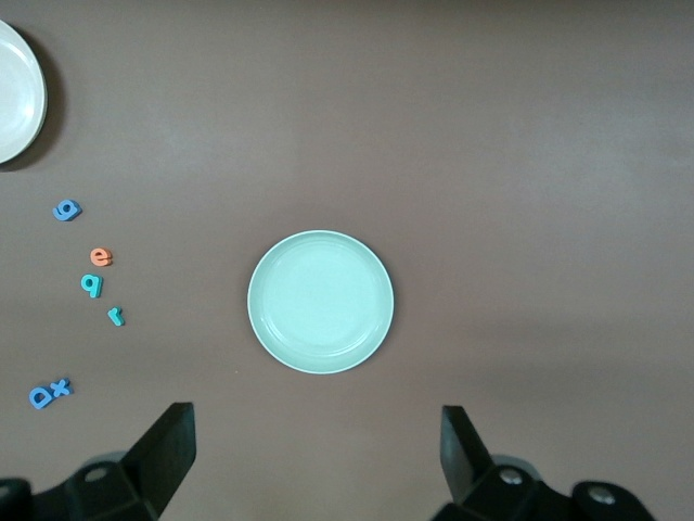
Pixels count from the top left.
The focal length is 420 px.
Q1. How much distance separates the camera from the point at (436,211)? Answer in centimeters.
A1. 57.5

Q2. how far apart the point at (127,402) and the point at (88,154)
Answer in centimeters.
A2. 36.5

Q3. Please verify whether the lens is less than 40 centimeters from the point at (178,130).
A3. no

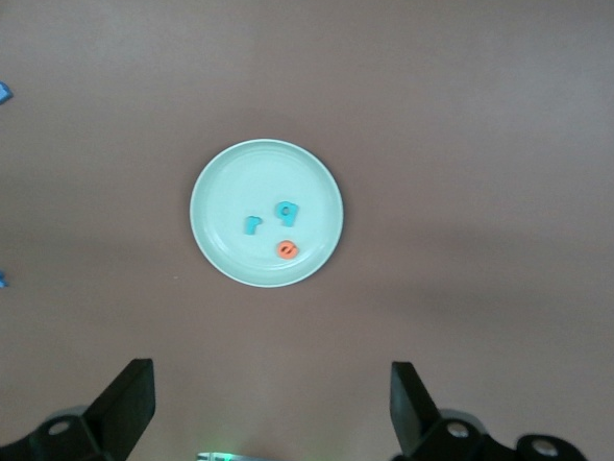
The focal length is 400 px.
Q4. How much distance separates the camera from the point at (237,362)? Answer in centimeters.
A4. 61.5

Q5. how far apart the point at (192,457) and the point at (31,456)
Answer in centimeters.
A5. 66.1

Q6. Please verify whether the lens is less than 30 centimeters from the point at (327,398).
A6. no

